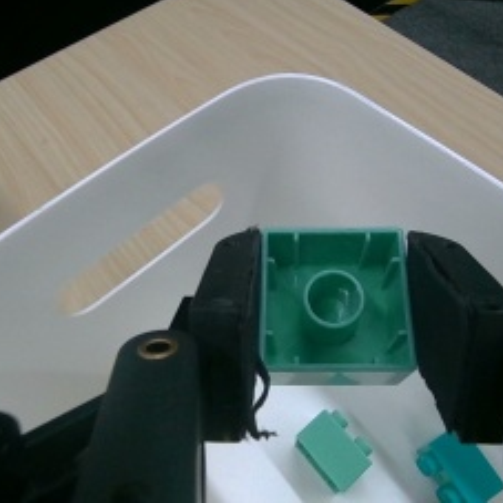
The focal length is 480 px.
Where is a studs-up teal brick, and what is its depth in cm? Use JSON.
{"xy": [335, 453], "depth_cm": 21.8}
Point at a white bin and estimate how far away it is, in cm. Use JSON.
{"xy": [311, 160], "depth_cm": 21.7}
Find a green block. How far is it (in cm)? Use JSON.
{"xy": [335, 331], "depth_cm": 9.5}
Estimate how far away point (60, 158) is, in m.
0.362
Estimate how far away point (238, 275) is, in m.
0.084
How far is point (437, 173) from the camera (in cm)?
17.3
